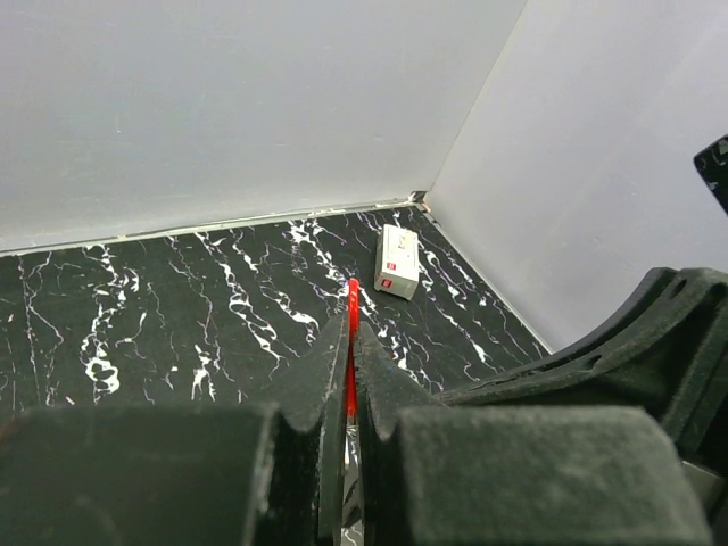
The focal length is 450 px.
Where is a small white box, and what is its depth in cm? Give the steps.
Pixel: (398, 250)
Edge pixels: (377, 260), (419, 263)
Size in pixels = sqrt((419 - 377)**2 + (263 - 260)**2) = 42 px
Actual size ~ 6.0 cm
Distance = focal length * actual size / size in pixels = 450 * 6.0 / 42 = 64.3 cm
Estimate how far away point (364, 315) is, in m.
0.57
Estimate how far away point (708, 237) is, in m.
0.49
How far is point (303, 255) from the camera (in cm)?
62.2
